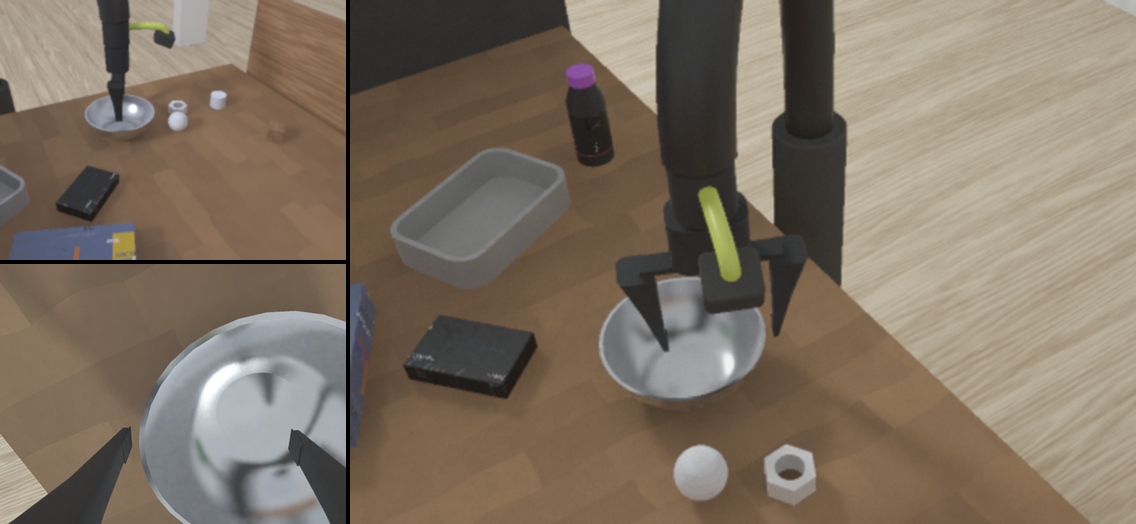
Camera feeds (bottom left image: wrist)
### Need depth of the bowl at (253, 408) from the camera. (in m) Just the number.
0.196

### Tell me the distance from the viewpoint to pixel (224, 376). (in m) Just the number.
0.188

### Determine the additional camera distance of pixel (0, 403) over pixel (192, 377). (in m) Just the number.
0.040

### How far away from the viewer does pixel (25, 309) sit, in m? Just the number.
0.189

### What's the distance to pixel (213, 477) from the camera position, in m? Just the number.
0.204

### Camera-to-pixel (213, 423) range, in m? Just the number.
0.202

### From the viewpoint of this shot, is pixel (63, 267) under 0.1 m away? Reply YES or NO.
NO

